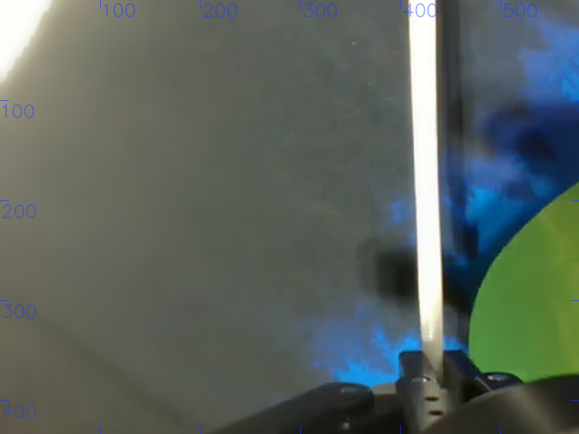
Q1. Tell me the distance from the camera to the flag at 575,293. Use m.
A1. Looks like 0.337 metres.

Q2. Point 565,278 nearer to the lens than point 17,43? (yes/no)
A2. yes

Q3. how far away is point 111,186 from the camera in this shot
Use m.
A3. About 0.396 metres from the camera.

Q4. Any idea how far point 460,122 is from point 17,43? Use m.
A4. ~0.255 metres

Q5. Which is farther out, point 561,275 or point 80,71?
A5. The farther one is point 80,71.

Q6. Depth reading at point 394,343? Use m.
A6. 0.386 metres from the camera.

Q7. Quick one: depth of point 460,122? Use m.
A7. Estimated at 0.359 metres.

